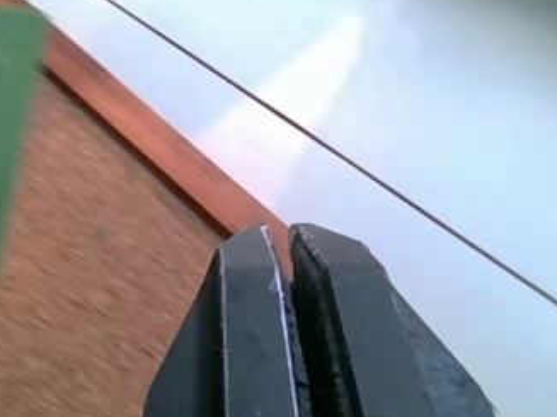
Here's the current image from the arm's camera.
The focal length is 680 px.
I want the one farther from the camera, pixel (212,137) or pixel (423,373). Pixel (212,137) is the more distant one.
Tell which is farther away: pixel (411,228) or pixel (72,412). Probably pixel (411,228).
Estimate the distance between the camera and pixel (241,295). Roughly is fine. Roughly 3 inches from the viewpoint.
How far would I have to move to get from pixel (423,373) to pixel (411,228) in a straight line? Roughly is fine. They're about 8 inches apart.
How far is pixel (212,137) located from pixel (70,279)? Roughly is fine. approx 3 inches
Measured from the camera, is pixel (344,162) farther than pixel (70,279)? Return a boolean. True
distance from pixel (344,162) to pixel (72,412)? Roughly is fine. They're about 6 inches apart.
